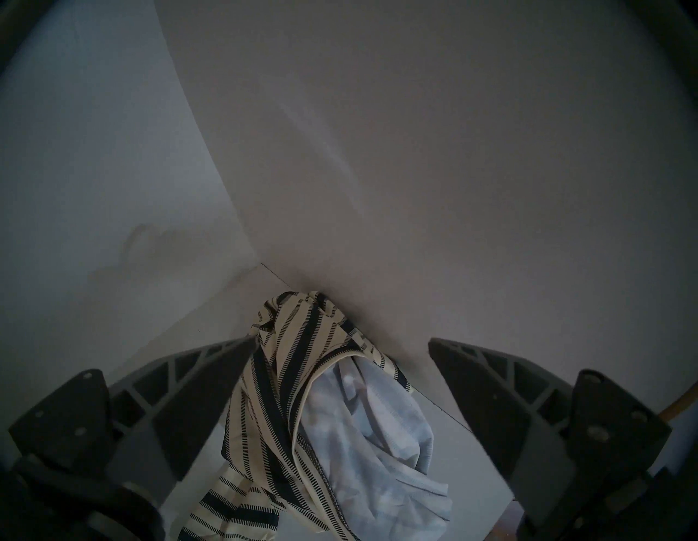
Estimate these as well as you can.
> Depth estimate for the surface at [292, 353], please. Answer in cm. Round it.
27 centimetres from the camera.
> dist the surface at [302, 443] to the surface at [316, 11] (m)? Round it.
Around 0.31 metres, point to point.
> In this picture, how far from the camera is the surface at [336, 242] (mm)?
That's 250 millimetres.
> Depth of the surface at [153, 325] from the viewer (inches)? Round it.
Approximately 16 inches.
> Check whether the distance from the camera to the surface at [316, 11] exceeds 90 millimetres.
Yep.
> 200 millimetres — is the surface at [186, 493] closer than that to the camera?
Nope.
